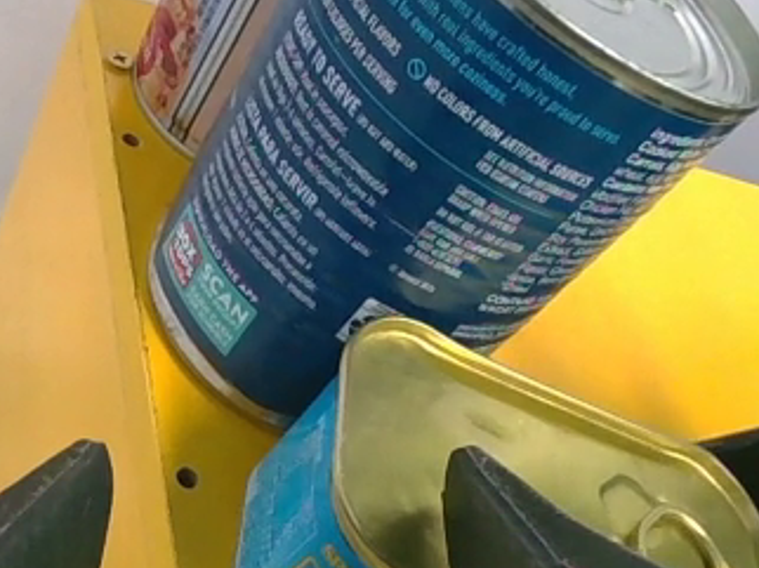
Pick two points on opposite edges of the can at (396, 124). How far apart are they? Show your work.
Actual span ≈ 7.3 cm
Edges: (260, 50), (609, 240)
Apparent span = sqrt((609 - 260)^2 + (240 - 50)^2) = 397 px
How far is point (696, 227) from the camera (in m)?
0.383
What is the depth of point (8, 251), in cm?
33.3
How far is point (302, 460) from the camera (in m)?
0.159
